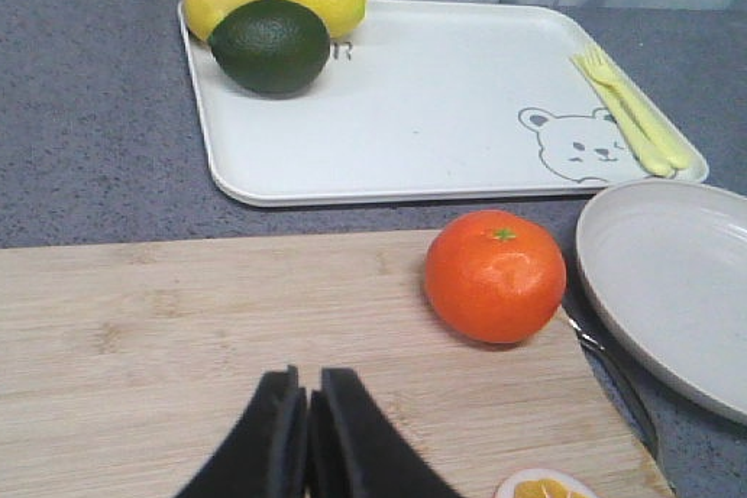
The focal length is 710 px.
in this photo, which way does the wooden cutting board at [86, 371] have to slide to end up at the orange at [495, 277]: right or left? right
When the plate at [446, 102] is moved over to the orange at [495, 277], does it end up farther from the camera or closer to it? closer
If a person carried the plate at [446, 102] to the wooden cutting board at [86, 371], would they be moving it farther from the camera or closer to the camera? closer
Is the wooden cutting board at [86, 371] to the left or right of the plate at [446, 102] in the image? left
